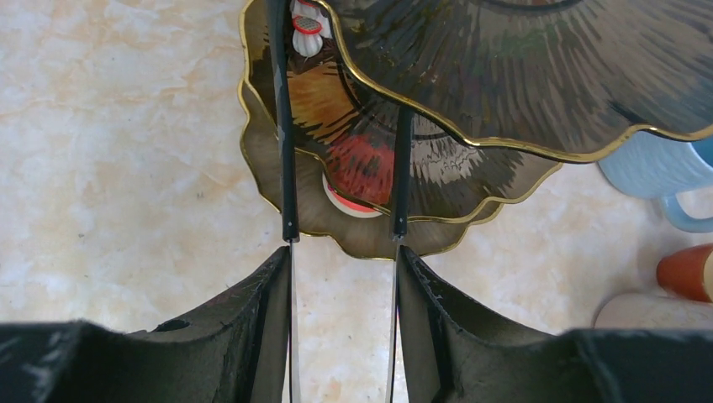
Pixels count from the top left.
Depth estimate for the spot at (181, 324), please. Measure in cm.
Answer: 7.3 centimetres
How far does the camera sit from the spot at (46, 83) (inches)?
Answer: 12.2 inches
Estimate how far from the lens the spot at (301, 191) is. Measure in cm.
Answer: 30.0 centimetres
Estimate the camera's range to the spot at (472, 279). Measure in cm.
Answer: 33.7 centimetres
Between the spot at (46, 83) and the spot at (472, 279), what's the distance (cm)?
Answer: 41.6 centimetres
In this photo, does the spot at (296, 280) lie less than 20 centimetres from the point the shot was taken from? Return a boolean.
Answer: false
